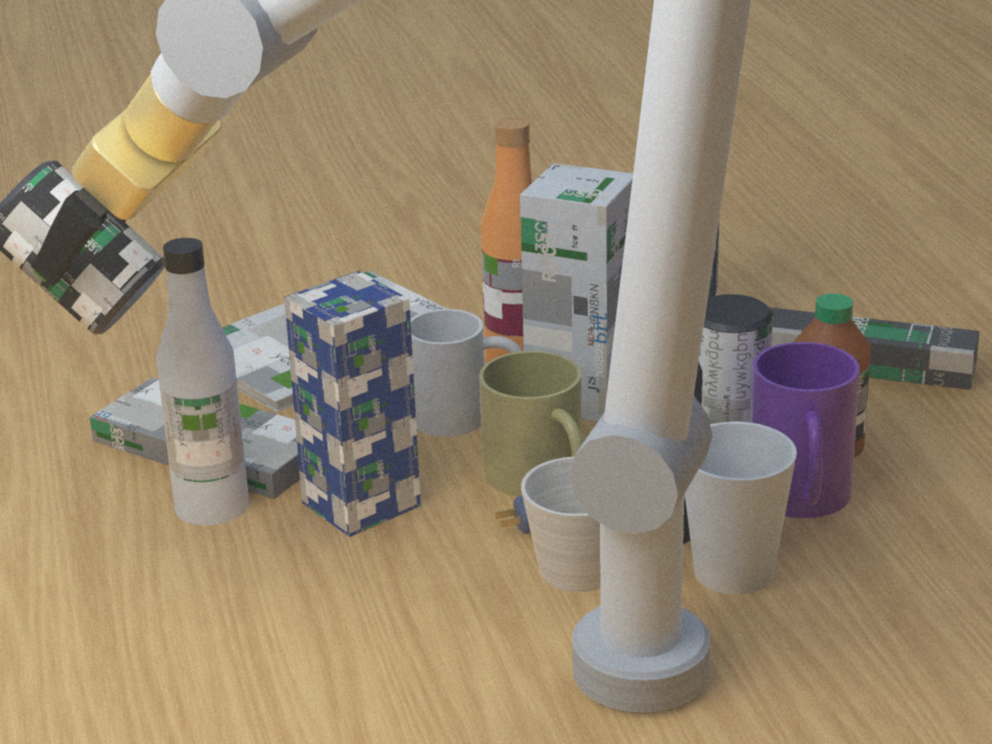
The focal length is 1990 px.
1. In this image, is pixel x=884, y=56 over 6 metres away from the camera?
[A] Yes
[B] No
B
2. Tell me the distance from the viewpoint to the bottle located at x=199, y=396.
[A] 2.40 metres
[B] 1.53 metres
B
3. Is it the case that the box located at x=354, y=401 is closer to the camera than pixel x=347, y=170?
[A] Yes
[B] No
A
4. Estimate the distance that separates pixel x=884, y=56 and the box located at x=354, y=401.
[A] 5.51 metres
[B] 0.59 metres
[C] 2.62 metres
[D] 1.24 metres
D
